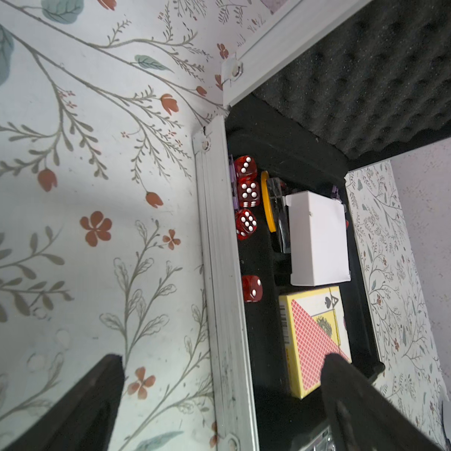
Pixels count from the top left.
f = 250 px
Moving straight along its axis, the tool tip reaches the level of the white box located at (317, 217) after 12.9 cm.
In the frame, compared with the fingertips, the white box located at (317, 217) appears higher.
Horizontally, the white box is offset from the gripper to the right.
